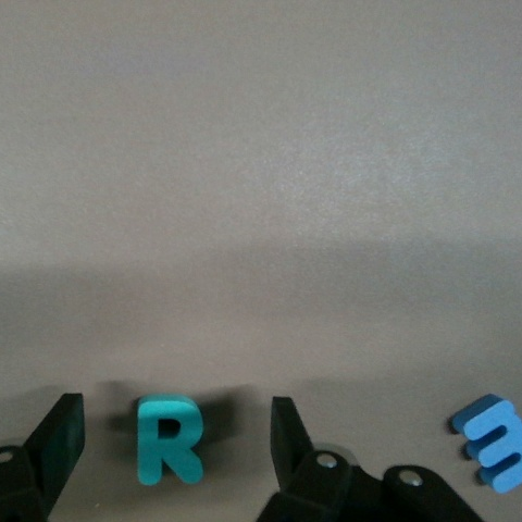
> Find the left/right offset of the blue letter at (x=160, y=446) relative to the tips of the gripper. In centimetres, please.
left 0.6
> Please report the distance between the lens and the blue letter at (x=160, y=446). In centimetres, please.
16.4
